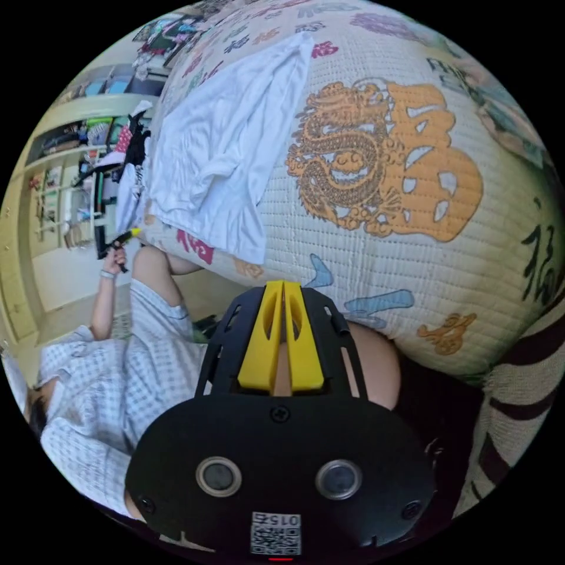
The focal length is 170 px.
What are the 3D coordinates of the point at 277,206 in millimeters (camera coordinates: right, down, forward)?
(-4, -83, 166)

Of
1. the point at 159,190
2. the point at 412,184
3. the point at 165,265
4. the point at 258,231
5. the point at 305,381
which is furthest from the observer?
the point at 165,265

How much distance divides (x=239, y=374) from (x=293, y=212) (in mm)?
149

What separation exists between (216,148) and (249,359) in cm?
27.7

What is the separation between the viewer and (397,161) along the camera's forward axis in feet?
0.285

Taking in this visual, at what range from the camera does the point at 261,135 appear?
14.6cm

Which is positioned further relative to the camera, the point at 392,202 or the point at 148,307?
the point at 148,307

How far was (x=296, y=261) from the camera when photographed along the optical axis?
0.175 meters

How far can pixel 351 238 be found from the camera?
5.18 inches

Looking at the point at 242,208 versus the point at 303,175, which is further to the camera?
the point at 242,208

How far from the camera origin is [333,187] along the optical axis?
12.6cm

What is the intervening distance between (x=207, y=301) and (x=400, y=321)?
1.239 m

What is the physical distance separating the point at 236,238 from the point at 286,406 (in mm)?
198

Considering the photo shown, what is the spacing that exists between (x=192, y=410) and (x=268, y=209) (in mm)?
183

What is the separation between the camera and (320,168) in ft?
0.414

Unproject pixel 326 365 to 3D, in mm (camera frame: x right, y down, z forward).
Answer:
(19, 34, 63)

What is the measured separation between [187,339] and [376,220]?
1.569ft

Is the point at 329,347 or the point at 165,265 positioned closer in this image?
the point at 329,347

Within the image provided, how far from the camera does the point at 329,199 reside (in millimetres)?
132

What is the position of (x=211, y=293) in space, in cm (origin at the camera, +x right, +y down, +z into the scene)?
(-49.1, 6.5, 111.0)

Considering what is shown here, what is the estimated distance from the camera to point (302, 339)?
0.075 metres

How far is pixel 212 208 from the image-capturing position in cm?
22.0

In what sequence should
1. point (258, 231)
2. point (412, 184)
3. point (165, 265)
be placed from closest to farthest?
point (412, 184) → point (258, 231) → point (165, 265)
